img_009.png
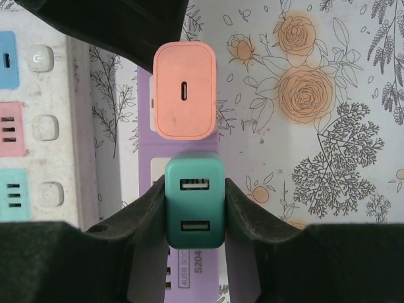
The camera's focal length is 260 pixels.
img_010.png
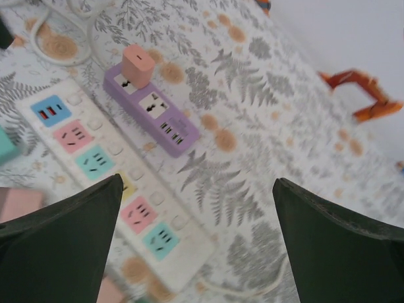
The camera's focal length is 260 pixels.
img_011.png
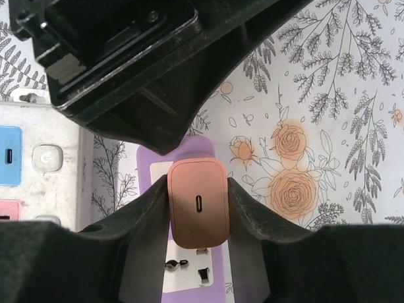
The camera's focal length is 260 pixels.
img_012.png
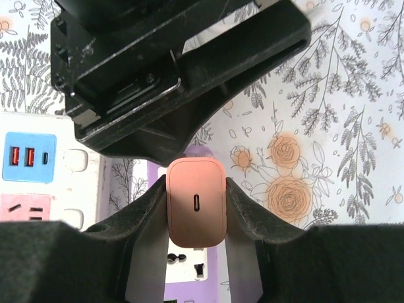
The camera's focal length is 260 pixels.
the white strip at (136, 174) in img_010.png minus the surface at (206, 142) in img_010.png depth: -94 mm
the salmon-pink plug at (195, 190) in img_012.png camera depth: 120 mm
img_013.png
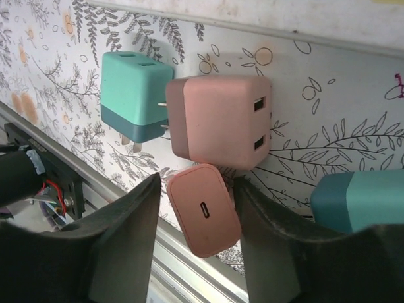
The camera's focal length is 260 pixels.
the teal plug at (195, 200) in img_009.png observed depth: 109 mm
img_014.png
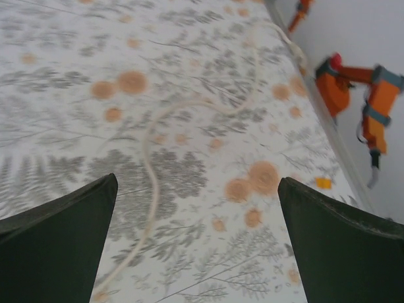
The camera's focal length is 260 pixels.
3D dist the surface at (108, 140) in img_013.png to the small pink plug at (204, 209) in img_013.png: 142 mm
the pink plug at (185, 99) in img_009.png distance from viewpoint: 111 mm
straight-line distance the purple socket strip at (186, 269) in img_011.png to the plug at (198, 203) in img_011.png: 70 mm
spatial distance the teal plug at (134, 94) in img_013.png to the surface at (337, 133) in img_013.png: 103 mm
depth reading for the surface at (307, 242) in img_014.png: 111 mm
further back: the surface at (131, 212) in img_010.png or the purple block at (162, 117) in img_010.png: the purple block at (162, 117) in img_010.png
